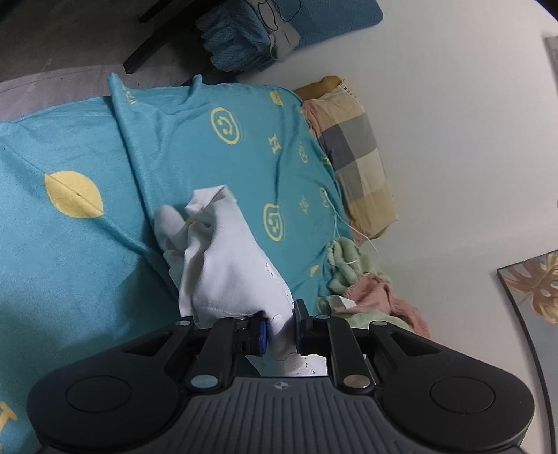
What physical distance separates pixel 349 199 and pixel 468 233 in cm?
86.0

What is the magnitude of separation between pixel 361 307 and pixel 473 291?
834mm

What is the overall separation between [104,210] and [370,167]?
42.24 inches

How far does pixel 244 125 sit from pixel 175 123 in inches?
8.31

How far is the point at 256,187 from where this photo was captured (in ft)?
1.553

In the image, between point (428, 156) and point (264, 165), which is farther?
point (428, 156)

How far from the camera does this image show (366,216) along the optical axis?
1.139m

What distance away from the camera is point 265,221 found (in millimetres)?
473

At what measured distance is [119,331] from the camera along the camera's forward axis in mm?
182

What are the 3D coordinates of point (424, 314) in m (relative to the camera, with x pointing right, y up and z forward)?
(0.679, -0.340, 1.076)

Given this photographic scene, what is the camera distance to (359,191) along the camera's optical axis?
3.518ft

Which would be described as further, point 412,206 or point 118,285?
point 412,206

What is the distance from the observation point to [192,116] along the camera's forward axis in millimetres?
334

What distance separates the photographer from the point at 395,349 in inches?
2.89

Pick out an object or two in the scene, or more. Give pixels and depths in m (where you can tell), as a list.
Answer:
- plain wall [453,104]: 0.958 m
- teal smiley-print sheet [227,147]: 0.408 m
- checked pillow [362,163]: 1.038 m
- white garment [223,265]
- teal bedsheet [70,265]: 0.155 m
- bed [70,147]: 0.170 m

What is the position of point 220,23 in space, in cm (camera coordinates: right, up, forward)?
(-23.0, 82.2, 69.2)

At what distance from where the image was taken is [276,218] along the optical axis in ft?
1.679

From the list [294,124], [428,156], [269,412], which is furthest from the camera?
[428,156]
